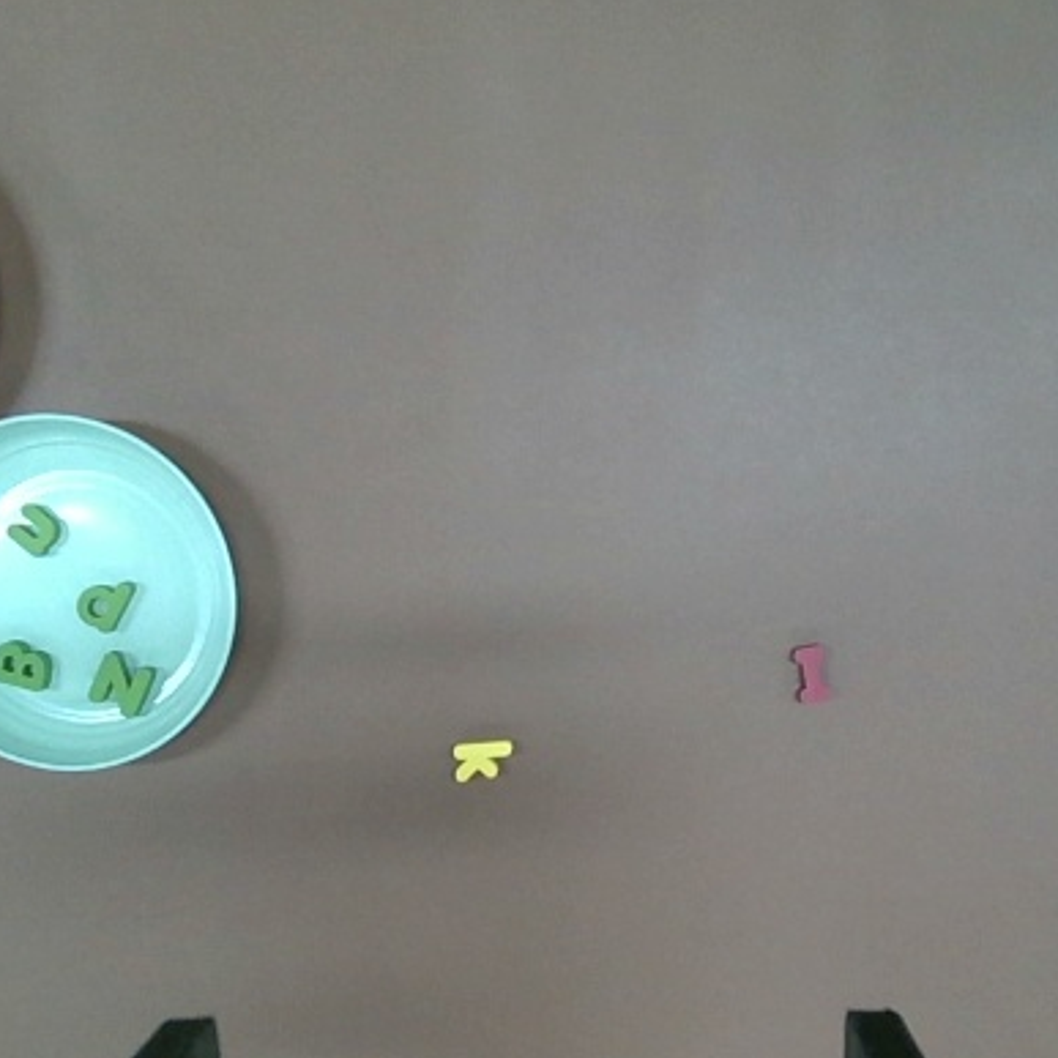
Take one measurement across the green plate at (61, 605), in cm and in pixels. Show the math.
Real size: about 19.7 cm
Opposite edges: (60, 416), (60, 769)
Apparent size = 769 - 416 = 353 px
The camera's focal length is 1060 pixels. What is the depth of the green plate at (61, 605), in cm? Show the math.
Distance = focal length * real size / apparent size = 1060 * 19.7 / 353 = 59.2 cm
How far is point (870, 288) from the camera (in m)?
0.574
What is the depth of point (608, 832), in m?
0.620
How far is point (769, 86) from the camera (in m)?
0.561
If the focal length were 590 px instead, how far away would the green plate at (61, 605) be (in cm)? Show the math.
Distance = focal length * real size / apparent size = 590 * 19.7 / 353 = 32.9 cm
